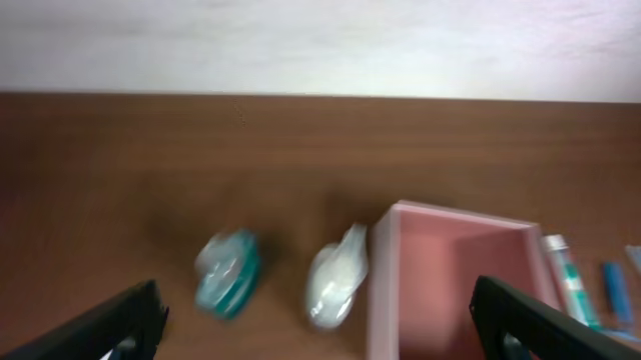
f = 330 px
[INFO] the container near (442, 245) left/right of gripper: right
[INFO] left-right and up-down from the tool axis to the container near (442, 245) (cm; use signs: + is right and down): [18.2, 23.3]
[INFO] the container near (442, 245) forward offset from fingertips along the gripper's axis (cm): 32.9
